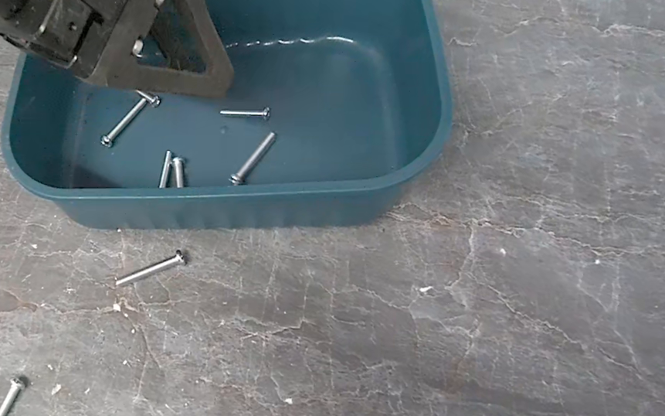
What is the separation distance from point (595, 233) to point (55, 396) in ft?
1.031

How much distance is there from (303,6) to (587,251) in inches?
8.72

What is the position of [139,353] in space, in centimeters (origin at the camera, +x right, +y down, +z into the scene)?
(-11.1, 7.8, 28.0)

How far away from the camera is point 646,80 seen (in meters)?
0.392

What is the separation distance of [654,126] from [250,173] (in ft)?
0.788

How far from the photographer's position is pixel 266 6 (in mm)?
367

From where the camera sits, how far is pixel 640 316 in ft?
1.050

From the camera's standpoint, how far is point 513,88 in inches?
15.06

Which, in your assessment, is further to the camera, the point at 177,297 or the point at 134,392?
the point at 177,297

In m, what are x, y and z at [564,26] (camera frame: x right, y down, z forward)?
(0.146, -0.114, 0.410)

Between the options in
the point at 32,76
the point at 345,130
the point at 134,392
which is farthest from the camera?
the point at 345,130

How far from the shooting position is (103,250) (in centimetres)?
30.6

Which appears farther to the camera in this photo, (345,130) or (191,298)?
(345,130)

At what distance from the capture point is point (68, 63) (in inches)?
7.42

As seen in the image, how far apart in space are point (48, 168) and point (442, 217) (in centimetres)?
24.6

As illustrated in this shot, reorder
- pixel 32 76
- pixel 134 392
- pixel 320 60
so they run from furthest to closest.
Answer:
pixel 320 60, pixel 32 76, pixel 134 392

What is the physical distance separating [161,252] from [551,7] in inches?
12.27

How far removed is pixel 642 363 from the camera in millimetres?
309

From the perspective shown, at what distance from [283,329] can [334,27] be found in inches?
8.18

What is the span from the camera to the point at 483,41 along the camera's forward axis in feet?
1.310

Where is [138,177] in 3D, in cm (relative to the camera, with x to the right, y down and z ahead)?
(-13.0, -2.0, 32.8)

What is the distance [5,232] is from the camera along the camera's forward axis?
30.4 cm
